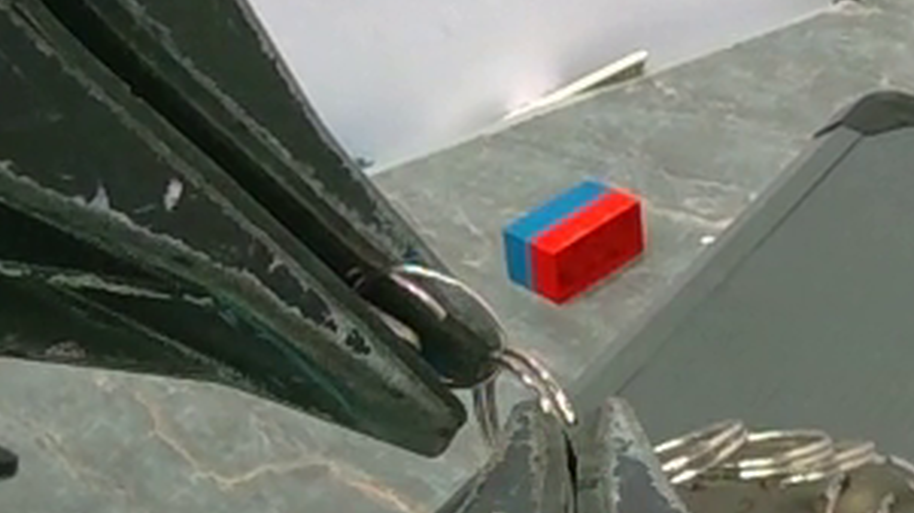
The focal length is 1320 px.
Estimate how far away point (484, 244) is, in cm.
71.7
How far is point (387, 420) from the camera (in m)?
0.16
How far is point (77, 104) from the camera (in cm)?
11.8
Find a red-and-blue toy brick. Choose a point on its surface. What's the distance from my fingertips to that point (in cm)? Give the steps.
Where the fingertips would meet: at (577, 425), depth ≈ 15.0 cm
Red-and-blue toy brick: at (575, 241), depth ≈ 65.8 cm
Forward = object depth − fingertip depth = 65.8 − 15.0 = 50.8 cm
Right of the fingertips ≈ -0.7 cm
Down from the fingertips ≈ -3.5 cm
Total distance = √(forward² + right² + down²) = √(50.8² + (-0.7)² + (-3.5)²) = 50.9 cm
